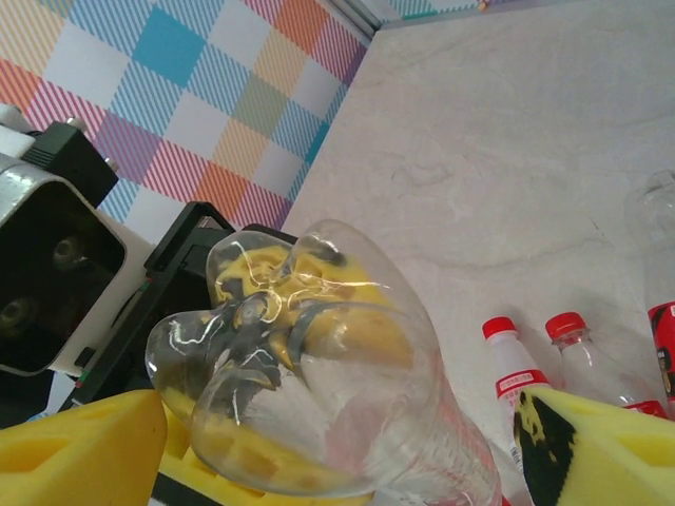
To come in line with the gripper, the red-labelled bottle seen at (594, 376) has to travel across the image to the left.
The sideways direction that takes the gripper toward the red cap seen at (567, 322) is right.
